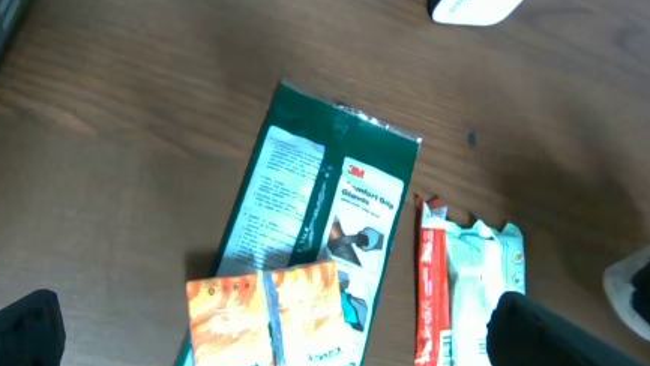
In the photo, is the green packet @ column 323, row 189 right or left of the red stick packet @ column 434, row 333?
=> left
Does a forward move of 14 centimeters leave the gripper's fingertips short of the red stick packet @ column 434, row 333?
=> yes
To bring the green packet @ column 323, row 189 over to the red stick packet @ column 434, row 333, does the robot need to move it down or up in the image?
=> down
